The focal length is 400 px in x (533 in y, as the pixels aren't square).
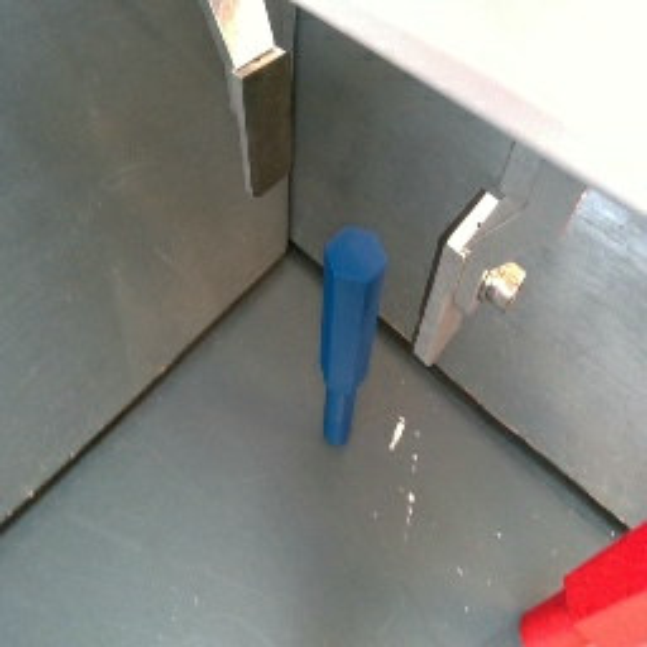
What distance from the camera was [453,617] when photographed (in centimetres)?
17.7

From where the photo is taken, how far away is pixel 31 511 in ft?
0.63

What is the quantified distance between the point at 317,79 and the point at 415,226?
0.351 feet

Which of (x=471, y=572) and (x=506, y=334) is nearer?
(x=471, y=572)

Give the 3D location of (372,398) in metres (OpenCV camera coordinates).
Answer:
(0.033, 0.031, 0.231)

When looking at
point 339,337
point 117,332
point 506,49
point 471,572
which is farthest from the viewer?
point 117,332

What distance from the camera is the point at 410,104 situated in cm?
24.3

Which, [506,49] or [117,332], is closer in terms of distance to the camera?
[506,49]

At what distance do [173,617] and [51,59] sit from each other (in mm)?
210

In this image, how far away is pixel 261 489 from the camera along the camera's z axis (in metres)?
0.20

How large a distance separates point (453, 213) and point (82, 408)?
0.715 ft

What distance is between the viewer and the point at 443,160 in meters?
0.23

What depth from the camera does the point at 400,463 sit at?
212 millimetres

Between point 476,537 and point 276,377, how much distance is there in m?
0.12

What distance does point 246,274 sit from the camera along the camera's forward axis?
0.847 feet

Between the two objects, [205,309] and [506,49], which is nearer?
[506,49]

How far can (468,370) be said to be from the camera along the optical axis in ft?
0.73

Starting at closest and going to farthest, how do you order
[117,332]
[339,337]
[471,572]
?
1. [339,337]
2. [471,572]
3. [117,332]

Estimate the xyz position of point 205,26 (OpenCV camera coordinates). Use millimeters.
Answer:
(-68, -139, 243)

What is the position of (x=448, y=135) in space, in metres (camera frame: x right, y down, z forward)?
(0.079, -0.085, 0.233)

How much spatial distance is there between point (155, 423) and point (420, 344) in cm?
15.7

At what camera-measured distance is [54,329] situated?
195mm

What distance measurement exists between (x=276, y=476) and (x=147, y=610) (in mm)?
73
